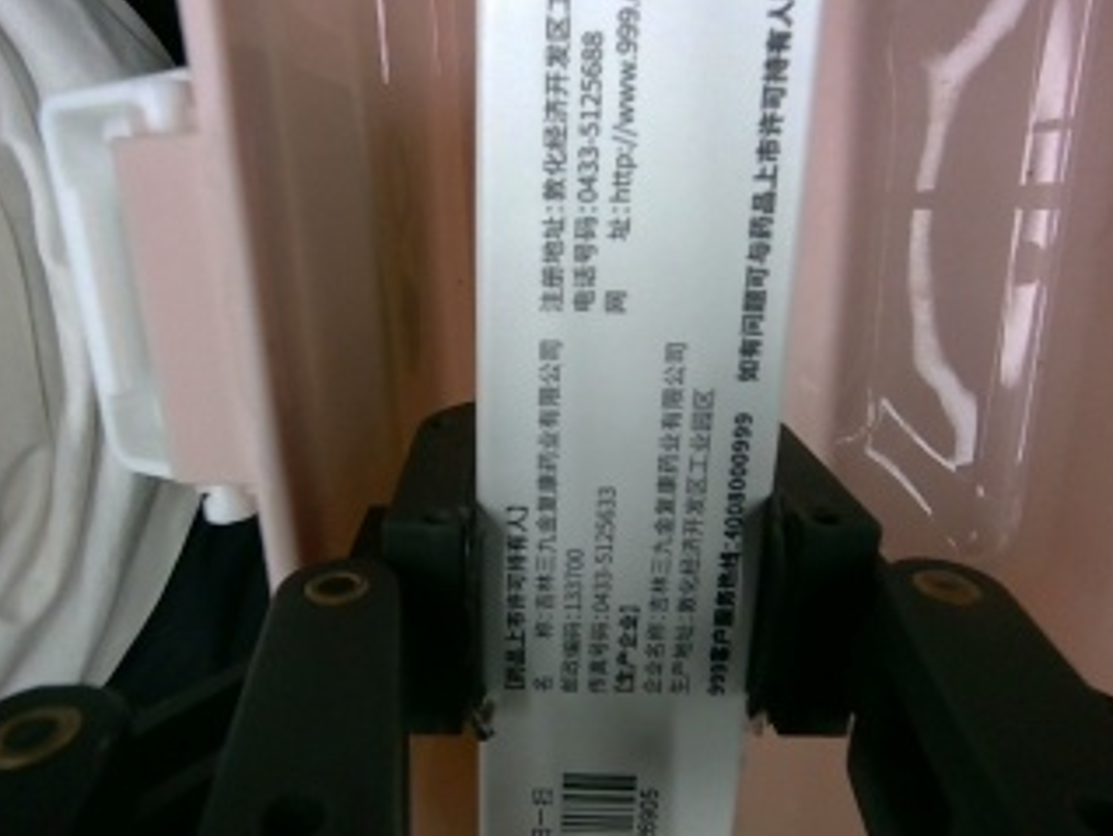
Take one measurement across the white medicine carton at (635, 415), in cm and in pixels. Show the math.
Physical span ≈ 2.8 cm
Opposite edges: (478, 413), (776, 418)
Span in pixels = √((776 − 478)² + (418 − 413)²) = 298 px
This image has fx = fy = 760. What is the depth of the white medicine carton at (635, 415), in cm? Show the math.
Distance from the camera = focal length × physical span / span in pixels = 760 × 2.8 / 298 = 7.1 cm
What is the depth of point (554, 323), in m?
0.07
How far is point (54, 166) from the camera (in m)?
0.09
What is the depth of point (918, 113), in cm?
17.4
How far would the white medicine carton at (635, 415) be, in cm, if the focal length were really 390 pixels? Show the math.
Distance from the camera = focal length × physical span / span in pixels = 390 × 2.8 / 298 = 3.7 cm
